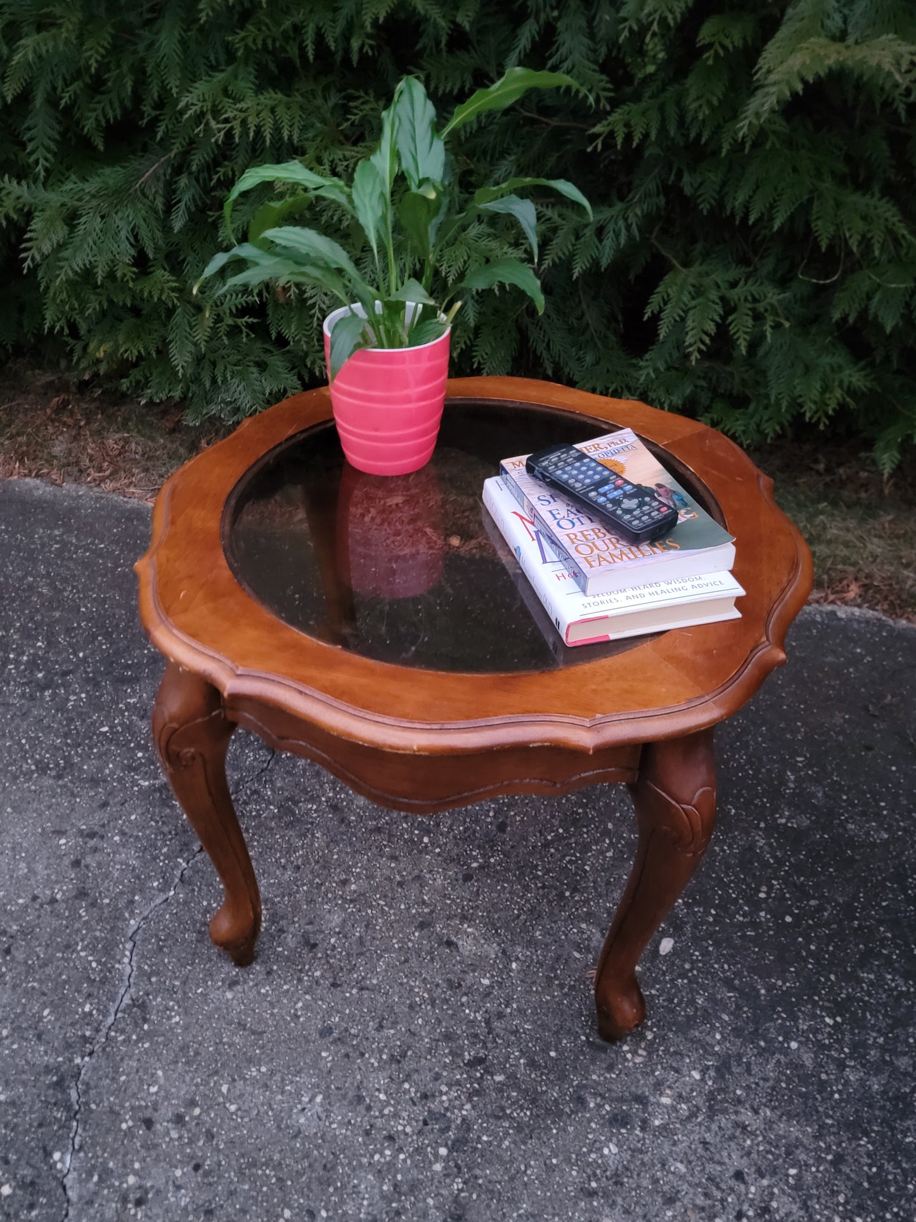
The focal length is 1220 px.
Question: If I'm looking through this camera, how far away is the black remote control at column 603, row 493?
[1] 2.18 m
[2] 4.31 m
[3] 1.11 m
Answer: 3

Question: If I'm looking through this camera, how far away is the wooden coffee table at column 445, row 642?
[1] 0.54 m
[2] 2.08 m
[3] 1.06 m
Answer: 3

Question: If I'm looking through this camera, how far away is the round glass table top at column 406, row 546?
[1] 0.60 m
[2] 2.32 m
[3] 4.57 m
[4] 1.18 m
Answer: 4

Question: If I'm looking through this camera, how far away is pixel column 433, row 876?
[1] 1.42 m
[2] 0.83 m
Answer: 1

